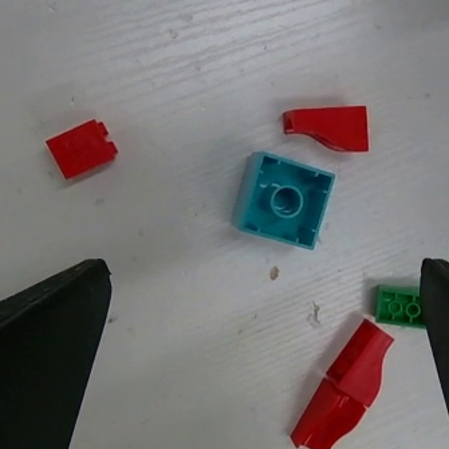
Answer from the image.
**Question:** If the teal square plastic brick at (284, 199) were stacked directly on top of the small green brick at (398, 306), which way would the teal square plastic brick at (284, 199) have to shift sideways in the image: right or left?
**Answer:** right

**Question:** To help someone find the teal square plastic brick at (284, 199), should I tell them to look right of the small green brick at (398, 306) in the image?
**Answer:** no

